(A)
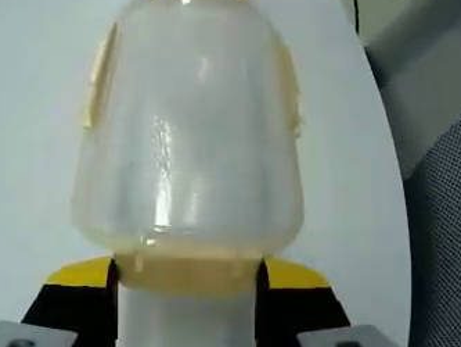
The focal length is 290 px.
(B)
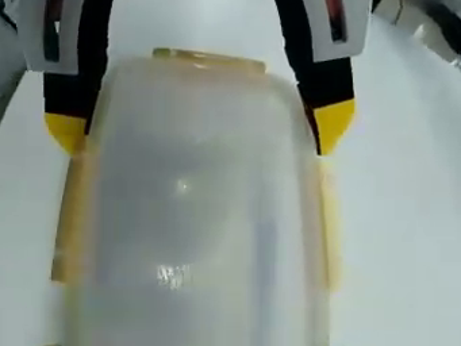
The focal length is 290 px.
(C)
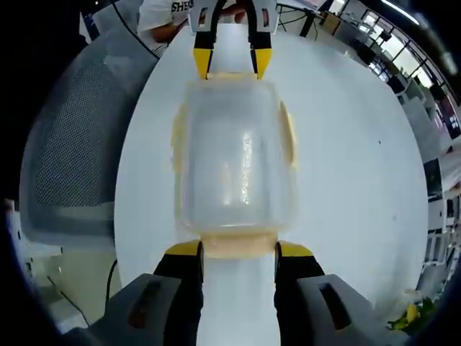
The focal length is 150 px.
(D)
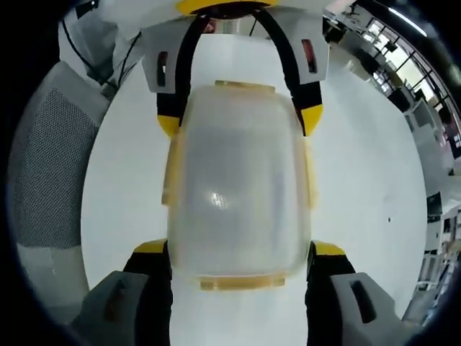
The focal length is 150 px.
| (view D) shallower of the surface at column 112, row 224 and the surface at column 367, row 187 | the surface at column 112, row 224 |
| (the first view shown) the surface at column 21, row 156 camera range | 20.9 centimetres |
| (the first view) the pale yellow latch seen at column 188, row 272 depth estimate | 11.7 centimetres |
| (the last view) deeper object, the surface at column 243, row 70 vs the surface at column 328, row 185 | the surface at column 243, row 70 |
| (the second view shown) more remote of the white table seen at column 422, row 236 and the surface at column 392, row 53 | the surface at column 392, row 53 |
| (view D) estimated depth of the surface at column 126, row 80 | 21.3 centimetres |
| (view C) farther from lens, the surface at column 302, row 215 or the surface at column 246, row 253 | the surface at column 302, row 215 |
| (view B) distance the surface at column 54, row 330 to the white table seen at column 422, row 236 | 32.5 centimetres |
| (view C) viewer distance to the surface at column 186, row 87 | 24.8 centimetres |
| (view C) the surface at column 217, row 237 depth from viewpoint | 11.5 centimetres |
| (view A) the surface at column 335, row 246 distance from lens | 21.0 centimetres |
